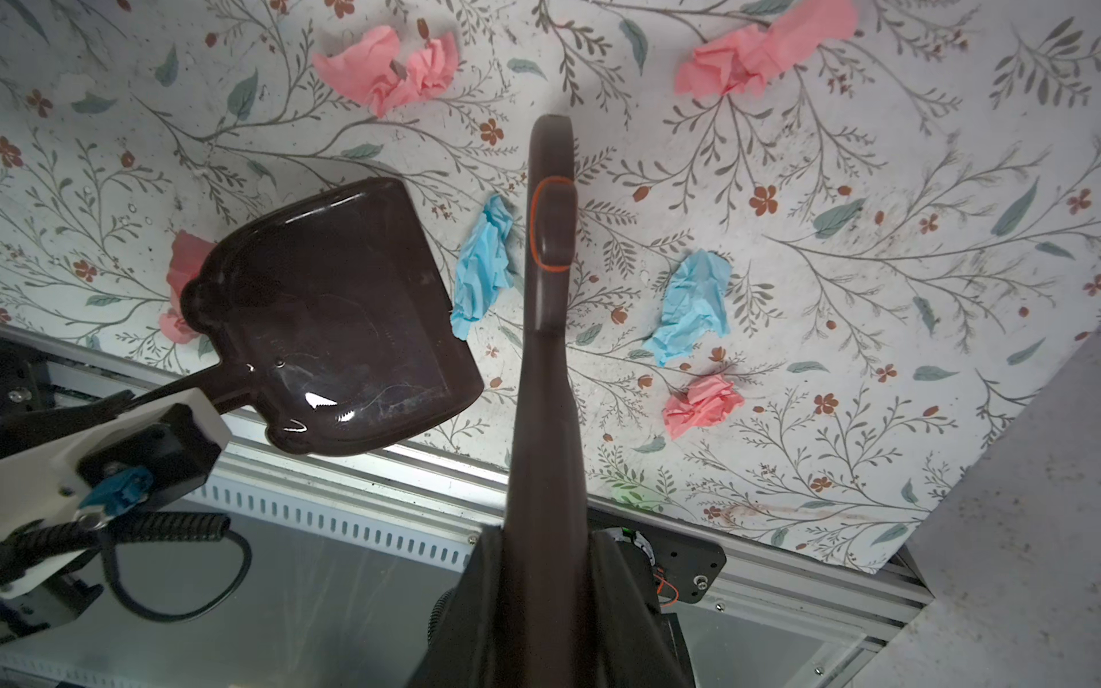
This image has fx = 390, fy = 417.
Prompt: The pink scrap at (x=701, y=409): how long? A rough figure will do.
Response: 59 mm.

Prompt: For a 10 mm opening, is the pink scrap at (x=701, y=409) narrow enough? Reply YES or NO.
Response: NO.

